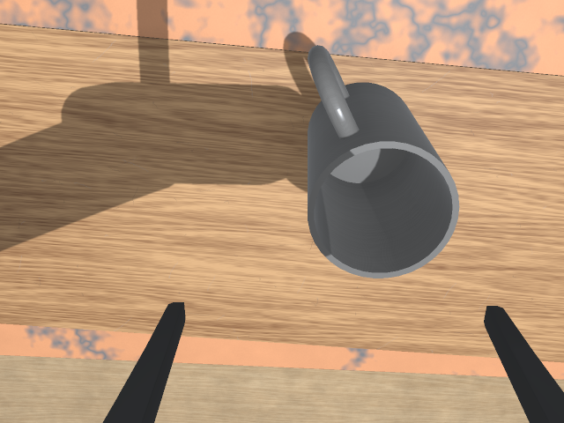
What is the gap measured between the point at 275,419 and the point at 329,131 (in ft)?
4.100

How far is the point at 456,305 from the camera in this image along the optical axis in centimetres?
39.8

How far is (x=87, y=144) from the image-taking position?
35.6cm

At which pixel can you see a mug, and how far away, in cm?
(376,188), 34.3 cm

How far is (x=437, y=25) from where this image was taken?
318 mm

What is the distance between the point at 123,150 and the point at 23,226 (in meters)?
0.094

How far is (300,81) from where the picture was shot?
0.333 m

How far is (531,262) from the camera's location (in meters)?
0.380

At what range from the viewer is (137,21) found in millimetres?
325

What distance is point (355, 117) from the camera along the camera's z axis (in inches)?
10.53

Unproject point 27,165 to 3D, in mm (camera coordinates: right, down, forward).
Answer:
(-163, -30, 365)

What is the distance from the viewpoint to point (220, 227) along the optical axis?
0.378 metres

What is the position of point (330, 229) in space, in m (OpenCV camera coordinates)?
(0.025, 0.009, 0.277)

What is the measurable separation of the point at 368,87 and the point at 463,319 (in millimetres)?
193

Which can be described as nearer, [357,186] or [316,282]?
[357,186]

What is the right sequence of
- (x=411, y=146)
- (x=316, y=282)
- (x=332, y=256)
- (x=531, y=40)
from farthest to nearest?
1. (x=316, y=282)
2. (x=531, y=40)
3. (x=332, y=256)
4. (x=411, y=146)

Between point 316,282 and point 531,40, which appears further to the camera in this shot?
point 316,282

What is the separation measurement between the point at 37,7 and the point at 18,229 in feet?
0.486
